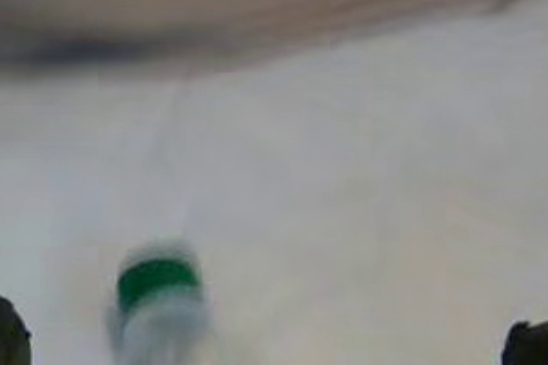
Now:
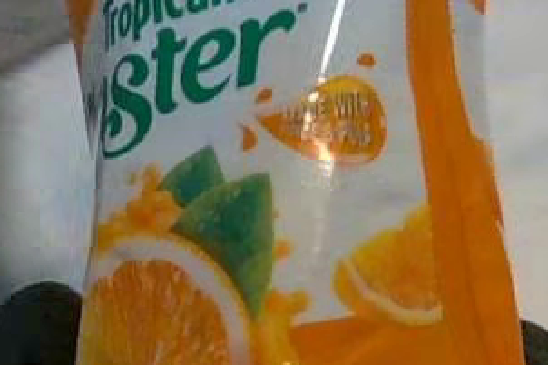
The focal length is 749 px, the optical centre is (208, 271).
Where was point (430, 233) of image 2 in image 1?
moved
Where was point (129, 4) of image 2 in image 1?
moved
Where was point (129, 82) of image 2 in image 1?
moved
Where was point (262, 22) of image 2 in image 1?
moved
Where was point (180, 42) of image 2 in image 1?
moved
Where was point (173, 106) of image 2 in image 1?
moved
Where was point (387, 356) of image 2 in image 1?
out of view
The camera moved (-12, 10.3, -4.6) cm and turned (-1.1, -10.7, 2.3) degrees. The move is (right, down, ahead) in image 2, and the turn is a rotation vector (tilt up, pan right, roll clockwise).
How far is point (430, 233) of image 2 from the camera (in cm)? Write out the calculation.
Same point in image 1: it moved, so can't triangulate
Depth ≈ 6.6 cm
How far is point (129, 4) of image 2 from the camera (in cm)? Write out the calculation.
Same point in image 1: it moved, so can't triangulate
Depth ≈ 7.8 cm
